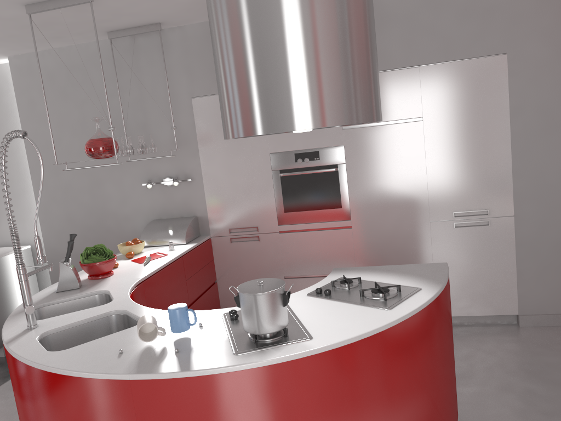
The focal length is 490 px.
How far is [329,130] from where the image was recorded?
378cm

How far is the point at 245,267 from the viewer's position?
4129 millimetres

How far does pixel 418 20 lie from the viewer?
3514mm

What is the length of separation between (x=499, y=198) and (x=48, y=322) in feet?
10.1

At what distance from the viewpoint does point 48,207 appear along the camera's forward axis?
444 cm

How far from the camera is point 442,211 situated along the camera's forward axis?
146 inches

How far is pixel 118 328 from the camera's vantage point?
2432 millimetres

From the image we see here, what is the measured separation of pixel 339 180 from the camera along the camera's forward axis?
3.84m

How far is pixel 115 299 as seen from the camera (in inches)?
103

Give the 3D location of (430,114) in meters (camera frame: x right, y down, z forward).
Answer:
(1.11, -0.71, 3.61)

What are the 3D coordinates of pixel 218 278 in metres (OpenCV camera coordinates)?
(-0.54, 0.59, 4.20)

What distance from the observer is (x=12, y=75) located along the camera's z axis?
14.1 ft

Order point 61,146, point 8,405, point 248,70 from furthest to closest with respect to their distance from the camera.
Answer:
1. point 61,146
2. point 8,405
3. point 248,70

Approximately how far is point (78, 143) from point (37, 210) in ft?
7.40

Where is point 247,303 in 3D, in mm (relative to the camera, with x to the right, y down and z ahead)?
(-123, 348, 1810)

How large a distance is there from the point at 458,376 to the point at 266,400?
73.9 inches

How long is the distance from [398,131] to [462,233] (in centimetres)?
91

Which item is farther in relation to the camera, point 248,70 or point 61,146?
point 61,146

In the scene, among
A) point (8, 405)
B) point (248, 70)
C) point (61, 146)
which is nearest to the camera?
point (248, 70)

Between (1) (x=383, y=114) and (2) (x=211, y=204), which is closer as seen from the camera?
(1) (x=383, y=114)

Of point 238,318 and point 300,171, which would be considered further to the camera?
point 300,171

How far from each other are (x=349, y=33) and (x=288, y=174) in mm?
2222

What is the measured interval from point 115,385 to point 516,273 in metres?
3.07
